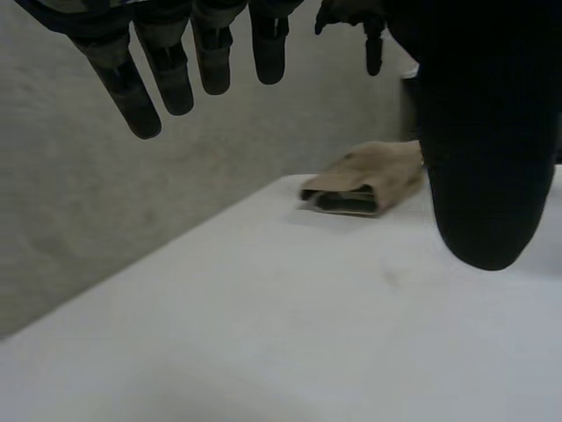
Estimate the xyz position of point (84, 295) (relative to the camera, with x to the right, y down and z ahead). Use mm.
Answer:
(-353, 147, 613)

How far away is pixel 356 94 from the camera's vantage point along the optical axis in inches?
52.10

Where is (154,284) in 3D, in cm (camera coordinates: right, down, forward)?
(-21.3, 11.8, 57.8)

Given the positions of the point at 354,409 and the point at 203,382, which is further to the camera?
the point at 203,382

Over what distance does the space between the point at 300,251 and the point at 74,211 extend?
40.9 centimetres

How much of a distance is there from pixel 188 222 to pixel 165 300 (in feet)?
0.981

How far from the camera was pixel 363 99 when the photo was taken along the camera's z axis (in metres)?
1.368

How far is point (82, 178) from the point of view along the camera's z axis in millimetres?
618

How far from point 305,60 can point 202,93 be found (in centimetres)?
43.1

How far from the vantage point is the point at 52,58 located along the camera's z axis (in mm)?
572

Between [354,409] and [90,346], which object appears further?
[90,346]

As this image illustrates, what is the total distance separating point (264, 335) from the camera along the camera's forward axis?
1.276 feet

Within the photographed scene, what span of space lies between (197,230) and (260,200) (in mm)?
173

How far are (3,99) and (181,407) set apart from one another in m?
0.531

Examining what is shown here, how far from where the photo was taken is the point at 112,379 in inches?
15.10

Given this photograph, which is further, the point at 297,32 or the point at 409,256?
the point at 297,32

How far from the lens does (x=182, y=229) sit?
2.559ft

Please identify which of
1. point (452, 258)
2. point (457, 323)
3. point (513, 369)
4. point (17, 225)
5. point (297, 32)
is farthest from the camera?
point (297, 32)

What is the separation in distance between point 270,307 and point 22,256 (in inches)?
16.84

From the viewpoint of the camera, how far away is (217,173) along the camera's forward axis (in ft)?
2.781

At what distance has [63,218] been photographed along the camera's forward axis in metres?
0.599

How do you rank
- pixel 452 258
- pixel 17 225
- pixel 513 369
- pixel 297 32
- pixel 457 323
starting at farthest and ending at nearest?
pixel 297 32, pixel 17 225, pixel 452 258, pixel 457 323, pixel 513 369

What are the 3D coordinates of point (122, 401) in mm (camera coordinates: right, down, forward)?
(-163, 191, 349)
